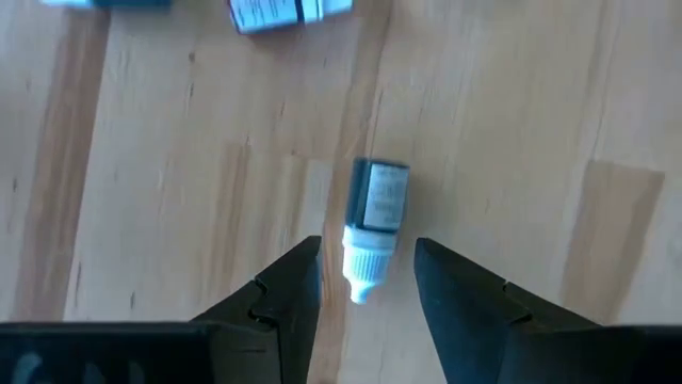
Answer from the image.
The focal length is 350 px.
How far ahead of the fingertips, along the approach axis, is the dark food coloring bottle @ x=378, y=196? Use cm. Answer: 0.5 centimetres
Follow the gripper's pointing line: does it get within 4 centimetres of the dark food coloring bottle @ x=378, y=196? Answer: yep
